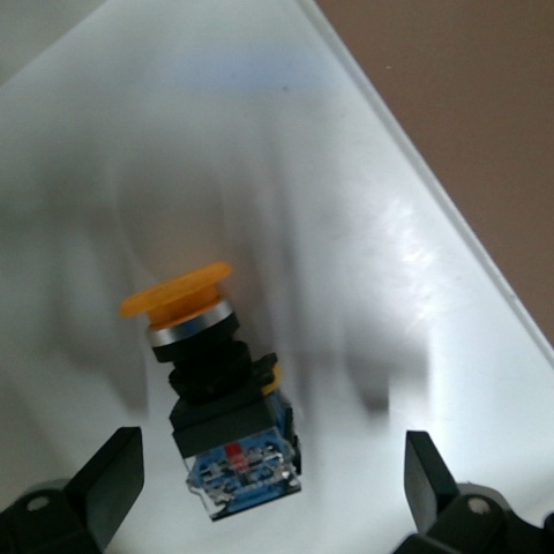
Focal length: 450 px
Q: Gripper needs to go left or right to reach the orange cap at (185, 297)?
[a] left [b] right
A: [a]
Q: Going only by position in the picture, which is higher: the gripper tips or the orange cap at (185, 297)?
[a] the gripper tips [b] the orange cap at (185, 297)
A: [b]
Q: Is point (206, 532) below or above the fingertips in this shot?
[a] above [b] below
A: [b]
